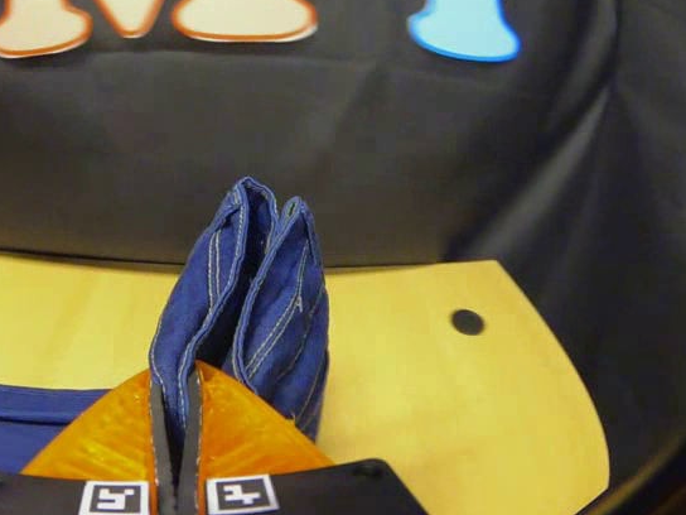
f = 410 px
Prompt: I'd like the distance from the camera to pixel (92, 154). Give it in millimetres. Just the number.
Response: 376

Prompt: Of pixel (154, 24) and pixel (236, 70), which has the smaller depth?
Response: pixel (154, 24)

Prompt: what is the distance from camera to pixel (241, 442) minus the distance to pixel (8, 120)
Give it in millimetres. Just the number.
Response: -217

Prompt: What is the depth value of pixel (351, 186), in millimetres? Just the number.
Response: 501

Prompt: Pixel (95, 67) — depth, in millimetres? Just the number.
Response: 316

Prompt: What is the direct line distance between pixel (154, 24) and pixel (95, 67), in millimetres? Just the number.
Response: 84

